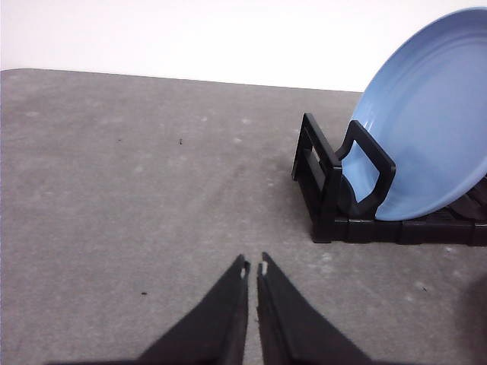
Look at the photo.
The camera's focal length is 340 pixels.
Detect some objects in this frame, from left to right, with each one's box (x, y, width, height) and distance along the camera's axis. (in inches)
1. black dish rack: [292, 113, 195, 133]; 11.9 in
2. blue plate: [342, 8, 145, 213]; 13.5 in

